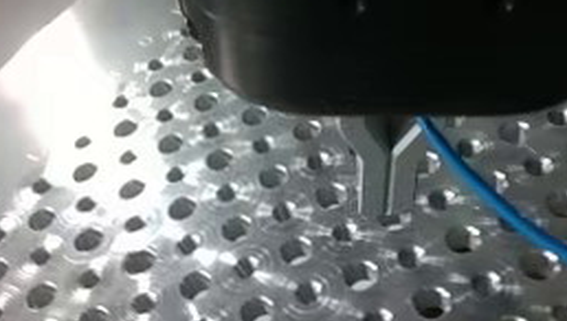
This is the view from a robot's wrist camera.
In this photo, of the spot at <40, 306> and the spot at <442, 311>, the more distant one is the spot at <40, 306>.
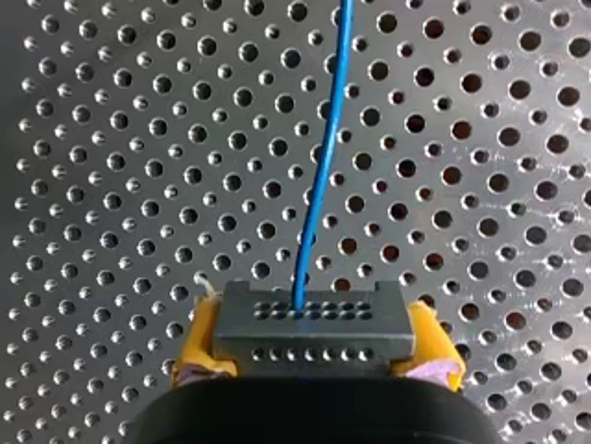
In this photo, of the spot at <566, 354> and the dark connector located at <313, 324>, the more distant one is the spot at <566, 354>.
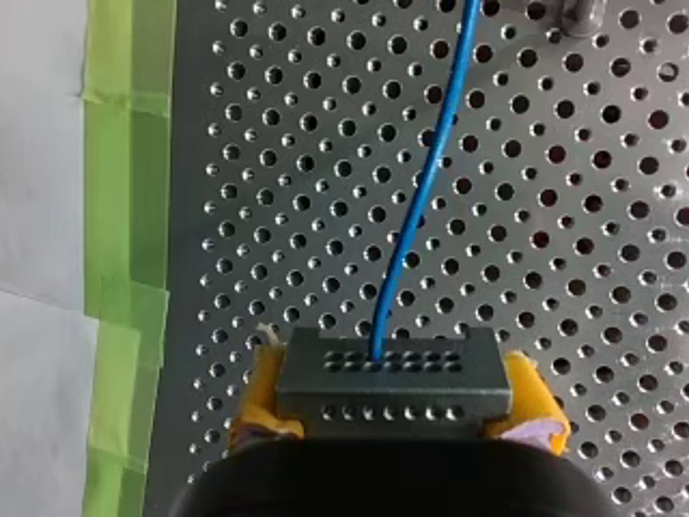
In this photo, of the dark connector located at <395, 373> and the spot at <117, 451>, the more distant one is the spot at <117, 451>.
